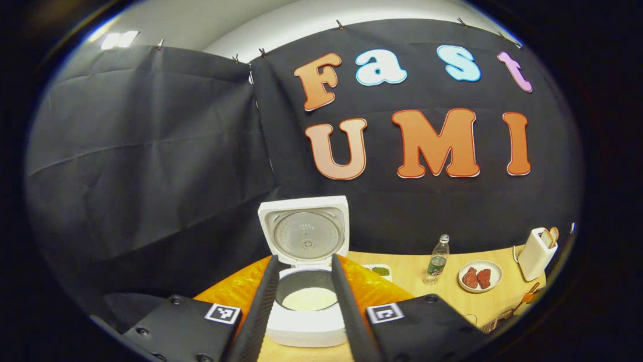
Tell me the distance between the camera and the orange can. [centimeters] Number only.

Not visible.

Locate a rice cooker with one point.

<306, 313>

